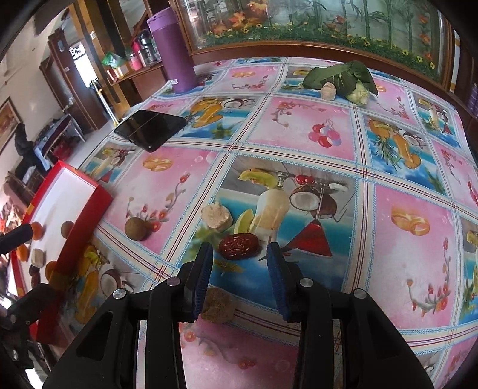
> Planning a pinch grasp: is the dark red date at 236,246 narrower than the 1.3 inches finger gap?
Yes.
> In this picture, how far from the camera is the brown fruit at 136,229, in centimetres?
Approximately 14.7 centimetres.
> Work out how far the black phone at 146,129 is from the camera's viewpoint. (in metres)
0.262 metres from the camera.
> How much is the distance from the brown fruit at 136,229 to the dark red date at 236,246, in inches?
Straight line: 3.7 inches.
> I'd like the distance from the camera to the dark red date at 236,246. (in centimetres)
12.3 centimetres or so.
